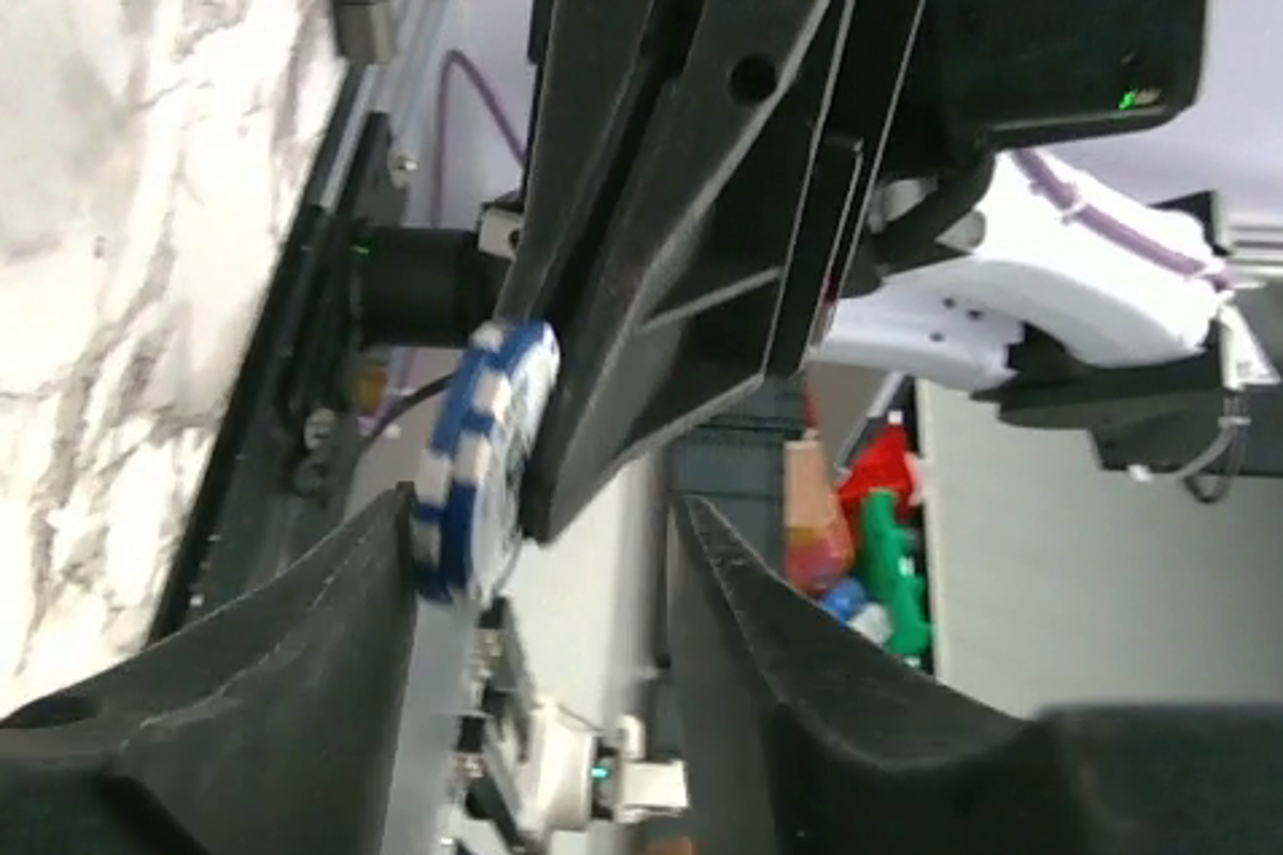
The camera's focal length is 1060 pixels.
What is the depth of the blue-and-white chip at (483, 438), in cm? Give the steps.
Actual span ≈ 3.7 cm
Edge pixels: (449, 601), (507, 325)
Span in the image = √((507 - 449)² + (601 - 325)²) = 282 px
Distance from the camera = focal length · actual span / span in the image = 1060 · 3.7 / 282 = 13.9 cm
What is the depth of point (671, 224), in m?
0.17
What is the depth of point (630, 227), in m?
0.17
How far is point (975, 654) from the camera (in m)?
2.75
